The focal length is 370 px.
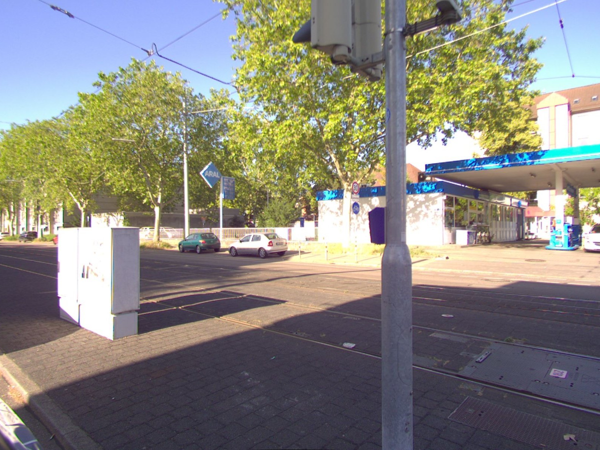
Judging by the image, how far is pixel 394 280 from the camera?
10.1m

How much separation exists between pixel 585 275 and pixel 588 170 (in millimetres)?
13854

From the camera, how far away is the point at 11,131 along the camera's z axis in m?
49.8

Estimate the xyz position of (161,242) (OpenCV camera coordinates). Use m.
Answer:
(-12.00, 1.46, 32.25)

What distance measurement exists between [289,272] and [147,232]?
30.9m

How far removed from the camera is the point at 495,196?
31.8 m

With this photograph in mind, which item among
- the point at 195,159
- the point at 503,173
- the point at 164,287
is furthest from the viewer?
the point at 195,159

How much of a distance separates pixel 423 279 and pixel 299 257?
996cm

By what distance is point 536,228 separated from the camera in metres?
48.1

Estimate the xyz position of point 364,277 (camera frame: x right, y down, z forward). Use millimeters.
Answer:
(1850, 1471, 10801)

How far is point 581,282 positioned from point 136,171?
3529cm

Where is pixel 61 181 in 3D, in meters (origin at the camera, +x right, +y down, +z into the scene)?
(-27.11, -4.80, 42.29)

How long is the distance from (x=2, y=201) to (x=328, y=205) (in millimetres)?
60066

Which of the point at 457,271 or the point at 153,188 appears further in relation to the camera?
the point at 153,188

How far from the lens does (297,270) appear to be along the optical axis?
507 inches

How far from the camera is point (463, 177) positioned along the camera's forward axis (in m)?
24.5

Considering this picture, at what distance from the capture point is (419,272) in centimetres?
1365

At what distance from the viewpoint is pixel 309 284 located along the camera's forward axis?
9.28 metres

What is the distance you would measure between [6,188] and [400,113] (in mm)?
73102

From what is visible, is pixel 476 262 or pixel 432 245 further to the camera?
pixel 432 245

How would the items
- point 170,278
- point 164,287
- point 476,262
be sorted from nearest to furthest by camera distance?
point 164,287, point 170,278, point 476,262

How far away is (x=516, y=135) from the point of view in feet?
162

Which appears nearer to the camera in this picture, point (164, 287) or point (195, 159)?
point (164, 287)
